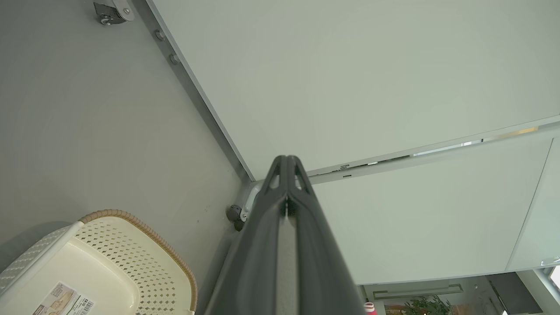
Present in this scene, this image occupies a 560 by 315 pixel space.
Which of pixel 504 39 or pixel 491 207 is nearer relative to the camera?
pixel 504 39

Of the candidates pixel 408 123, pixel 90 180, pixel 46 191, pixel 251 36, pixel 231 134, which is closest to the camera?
pixel 46 191

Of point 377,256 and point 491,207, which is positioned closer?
point 491,207

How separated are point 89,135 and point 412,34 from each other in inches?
34.06

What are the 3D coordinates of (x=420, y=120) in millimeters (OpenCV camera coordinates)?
(486, -107, 735)

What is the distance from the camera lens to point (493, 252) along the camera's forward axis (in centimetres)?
108.8

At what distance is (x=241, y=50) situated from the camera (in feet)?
2.22

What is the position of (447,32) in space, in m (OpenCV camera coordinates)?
(0.466, -0.331, 0.575)

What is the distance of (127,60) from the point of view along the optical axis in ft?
1.96

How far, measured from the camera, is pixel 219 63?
70.5cm

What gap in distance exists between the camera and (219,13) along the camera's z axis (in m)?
0.62

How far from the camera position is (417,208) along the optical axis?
97.5 cm

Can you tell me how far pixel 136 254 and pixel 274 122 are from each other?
1.864 feet

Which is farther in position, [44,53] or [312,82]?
[312,82]

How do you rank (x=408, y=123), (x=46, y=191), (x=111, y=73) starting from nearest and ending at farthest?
1. (x=46, y=191)
2. (x=111, y=73)
3. (x=408, y=123)

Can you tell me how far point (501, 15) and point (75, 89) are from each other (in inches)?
42.34

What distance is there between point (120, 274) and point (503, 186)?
4.373 feet

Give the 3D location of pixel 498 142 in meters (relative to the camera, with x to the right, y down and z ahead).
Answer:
(0.794, -0.031, 0.745)

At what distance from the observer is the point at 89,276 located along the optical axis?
0.39 meters

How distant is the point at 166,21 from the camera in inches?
25.59

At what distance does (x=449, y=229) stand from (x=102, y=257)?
134.5 centimetres

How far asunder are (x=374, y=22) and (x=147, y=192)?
2.548ft

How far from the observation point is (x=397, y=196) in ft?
3.10
